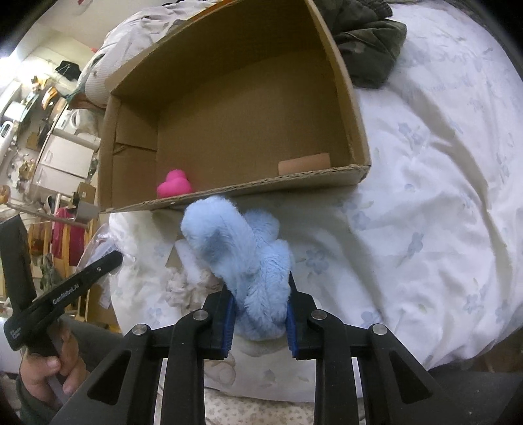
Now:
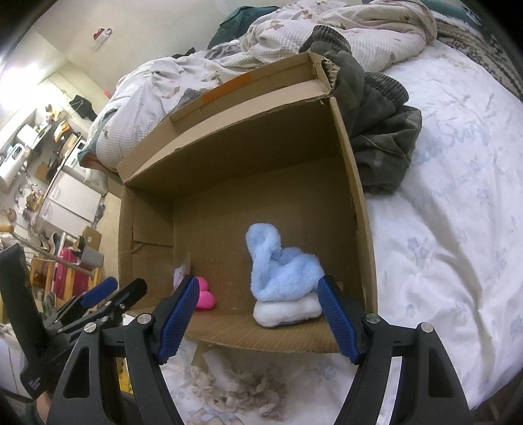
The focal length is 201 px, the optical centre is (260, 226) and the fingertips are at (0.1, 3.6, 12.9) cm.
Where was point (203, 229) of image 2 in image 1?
[187, 127]
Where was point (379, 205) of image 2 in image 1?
[366, 94]
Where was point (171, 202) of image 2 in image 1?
[157, 112]
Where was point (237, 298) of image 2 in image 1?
[216, 183]
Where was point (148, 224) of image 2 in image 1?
[132, 129]
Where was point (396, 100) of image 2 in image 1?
[377, 10]
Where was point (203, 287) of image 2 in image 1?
[181, 176]
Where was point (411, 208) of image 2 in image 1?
[400, 99]
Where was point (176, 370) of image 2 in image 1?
[154, 283]
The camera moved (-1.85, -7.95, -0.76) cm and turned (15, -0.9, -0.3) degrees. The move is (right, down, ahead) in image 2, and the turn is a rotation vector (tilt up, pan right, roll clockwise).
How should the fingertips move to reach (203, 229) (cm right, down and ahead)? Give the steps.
Match in image 1: (187, 127)
Lens distortion: too large to triangulate
Depth ≈ 28.8 cm
Right of the camera ≈ -8.3 cm
Down from the camera ≈ 0.5 cm
From the fingertips = (right, down, depth) − fingertips = (-8.3, 0.5, 28.8) − (0.1, 3.6, 12.9) = (-8.4, -3.1, 15.9) cm
Would the fingertips close on that exact spot? no
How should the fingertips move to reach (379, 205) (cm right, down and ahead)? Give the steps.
Match in image 1: (366, 94)
Lens distortion: too large to triangulate
Depth ≈ 21.3 cm
Right of the camera ≈ 14.5 cm
Down from the camera ≈ -2.6 cm
From the fingertips = (right, down, depth) − fingertips = (14.5, -2.6, 21.3) − (0.1, 3.6, 12.9) = (14.4, -6.2, 8.4) cm
Would the fingertips close on that exact spot? no
